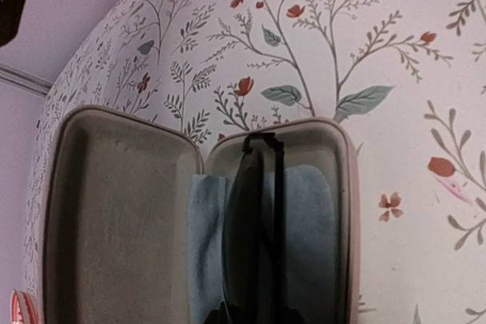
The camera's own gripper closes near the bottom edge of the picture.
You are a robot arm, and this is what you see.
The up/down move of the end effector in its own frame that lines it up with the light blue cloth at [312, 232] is 25 mm up.
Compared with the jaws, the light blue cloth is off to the right.
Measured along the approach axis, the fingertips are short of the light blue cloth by 23 mm.
